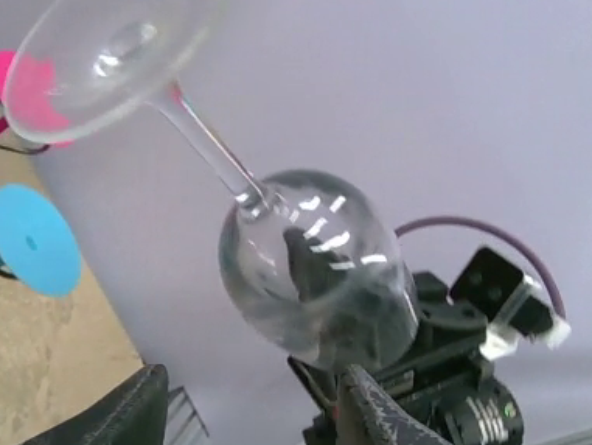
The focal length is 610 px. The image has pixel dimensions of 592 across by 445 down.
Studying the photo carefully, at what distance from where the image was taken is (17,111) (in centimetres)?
15.3

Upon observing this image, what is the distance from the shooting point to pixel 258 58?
0.866m

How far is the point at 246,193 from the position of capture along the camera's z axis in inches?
8.05

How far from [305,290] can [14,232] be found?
223 mm

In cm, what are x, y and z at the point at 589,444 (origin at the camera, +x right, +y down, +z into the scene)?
(42.3, 31.8, 84.5)

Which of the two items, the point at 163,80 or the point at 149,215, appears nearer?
the point at 163,80

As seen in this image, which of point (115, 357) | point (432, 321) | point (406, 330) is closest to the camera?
point (406, 330)

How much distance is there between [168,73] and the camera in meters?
0.142

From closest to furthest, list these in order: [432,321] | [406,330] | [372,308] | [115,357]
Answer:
[372,308], [406,330], [432,321], [115,357]

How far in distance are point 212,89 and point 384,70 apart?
0.249 meters

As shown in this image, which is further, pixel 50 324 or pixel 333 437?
pixel 50 324

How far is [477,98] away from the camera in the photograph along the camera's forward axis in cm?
80.2

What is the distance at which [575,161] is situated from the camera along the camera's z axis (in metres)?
0.786

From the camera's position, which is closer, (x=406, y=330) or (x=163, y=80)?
(x=163, y=80)

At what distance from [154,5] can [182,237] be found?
814mm

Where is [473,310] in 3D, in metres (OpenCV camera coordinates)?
(0.099, 0.049, 0.336)

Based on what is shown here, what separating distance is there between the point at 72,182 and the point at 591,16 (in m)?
0.771

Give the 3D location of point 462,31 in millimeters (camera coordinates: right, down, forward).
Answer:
(211, -240, 791)

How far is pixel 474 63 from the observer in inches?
31.25

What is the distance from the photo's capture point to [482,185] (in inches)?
32.35

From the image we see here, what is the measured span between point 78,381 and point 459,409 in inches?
24.06

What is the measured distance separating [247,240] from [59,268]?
217 millimetres

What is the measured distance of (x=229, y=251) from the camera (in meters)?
0.218
